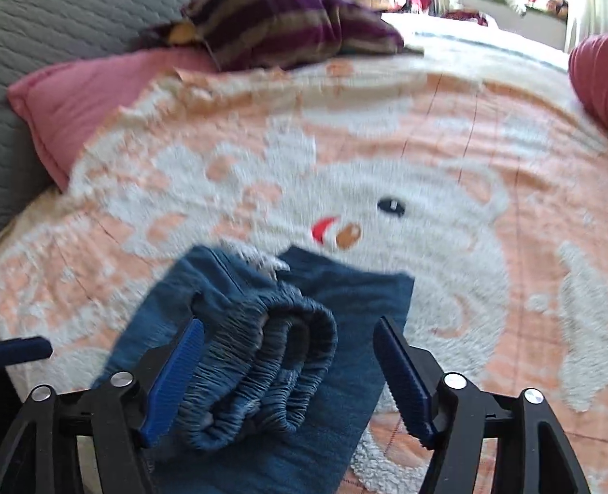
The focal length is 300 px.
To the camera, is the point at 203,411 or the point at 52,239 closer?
the point at 203,411

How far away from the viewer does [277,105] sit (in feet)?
1.606

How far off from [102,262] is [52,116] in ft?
1.348

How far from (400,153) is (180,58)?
578mm

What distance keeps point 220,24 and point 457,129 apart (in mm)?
557

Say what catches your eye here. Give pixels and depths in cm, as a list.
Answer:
- pants (257, 374): 15.4 cm
- pink cushion (83, 99): 43.5 cm

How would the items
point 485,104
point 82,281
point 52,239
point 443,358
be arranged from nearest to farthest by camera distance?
point 443,358
point 82,281
point 52,239
point 485,104

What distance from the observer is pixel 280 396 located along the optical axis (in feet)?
0.489

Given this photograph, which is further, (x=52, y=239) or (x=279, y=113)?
(x=279, y=113)

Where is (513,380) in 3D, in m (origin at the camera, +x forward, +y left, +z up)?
(0.168, -0.161, -0.100)

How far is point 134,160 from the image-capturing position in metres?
0.463

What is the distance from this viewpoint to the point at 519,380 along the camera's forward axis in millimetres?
166

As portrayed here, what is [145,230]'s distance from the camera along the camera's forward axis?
0.336 metres

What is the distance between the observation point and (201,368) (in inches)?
5.96

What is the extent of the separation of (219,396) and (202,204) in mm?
269

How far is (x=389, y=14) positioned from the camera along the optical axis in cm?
118.0

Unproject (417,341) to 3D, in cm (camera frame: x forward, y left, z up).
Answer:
(20.3, -8.5, -7.0)

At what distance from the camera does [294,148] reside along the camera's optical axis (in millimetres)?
408
